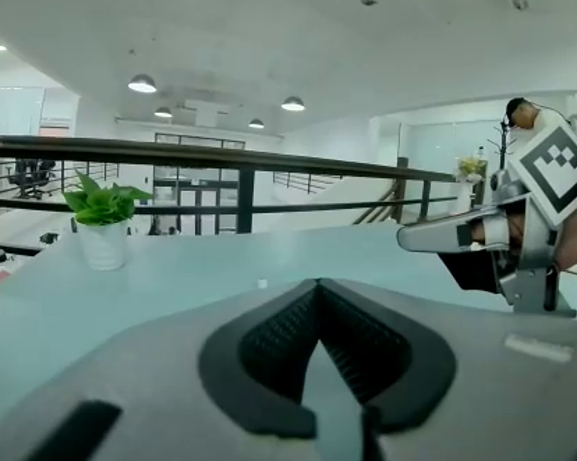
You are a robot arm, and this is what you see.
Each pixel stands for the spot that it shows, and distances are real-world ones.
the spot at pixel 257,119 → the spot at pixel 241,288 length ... 6.8 m.
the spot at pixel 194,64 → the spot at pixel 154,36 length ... 1.3 m.
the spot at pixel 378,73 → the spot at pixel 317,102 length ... 2.0 m.
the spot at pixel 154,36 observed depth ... 2.7 m.
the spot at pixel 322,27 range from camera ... 2.6 m.
